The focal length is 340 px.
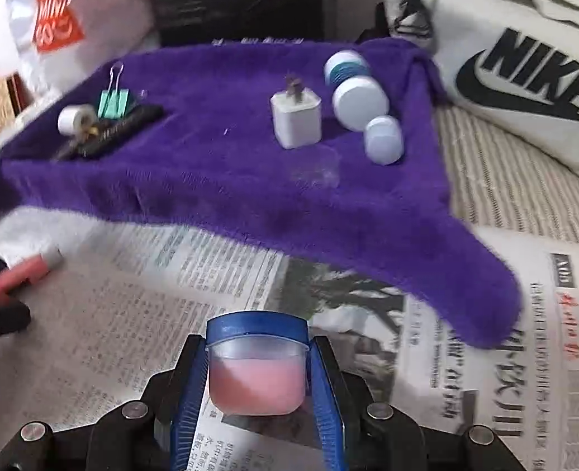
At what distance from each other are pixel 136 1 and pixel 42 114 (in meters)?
0.191

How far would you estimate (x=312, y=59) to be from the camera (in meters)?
0.280

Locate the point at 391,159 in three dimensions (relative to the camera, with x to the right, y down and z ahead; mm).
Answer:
(61, -45, 196)

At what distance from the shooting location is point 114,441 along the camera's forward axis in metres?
0.058

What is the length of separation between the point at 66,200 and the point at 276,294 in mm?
155

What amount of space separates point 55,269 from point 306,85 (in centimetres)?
24.3

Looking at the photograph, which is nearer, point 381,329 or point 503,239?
point 381,329

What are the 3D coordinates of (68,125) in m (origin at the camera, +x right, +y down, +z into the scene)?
(-0.194, -0.103, 0.250)

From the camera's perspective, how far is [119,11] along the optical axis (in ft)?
1.028

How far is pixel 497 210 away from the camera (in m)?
0.179

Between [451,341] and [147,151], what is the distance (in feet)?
0.745

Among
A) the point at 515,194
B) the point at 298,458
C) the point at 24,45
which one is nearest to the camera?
the point at 298,458

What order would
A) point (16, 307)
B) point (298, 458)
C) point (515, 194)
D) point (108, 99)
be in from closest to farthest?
point (298, 458) → point (16, 307) → point (515, 194) → point (108, 99)

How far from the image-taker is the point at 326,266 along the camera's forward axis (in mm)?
160

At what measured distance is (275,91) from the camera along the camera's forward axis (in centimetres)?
28.1

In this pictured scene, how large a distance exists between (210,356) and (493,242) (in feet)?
0.484

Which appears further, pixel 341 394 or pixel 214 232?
pixel 214 232

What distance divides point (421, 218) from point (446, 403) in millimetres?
72

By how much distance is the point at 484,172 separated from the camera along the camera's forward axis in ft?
0.673

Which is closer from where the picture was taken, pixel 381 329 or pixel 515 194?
pixel 381 329

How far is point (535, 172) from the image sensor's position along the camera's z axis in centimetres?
20.6

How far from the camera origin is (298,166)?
0.205 meters

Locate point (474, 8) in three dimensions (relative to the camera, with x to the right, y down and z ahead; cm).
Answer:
(14.0, -16.9, 18.6)
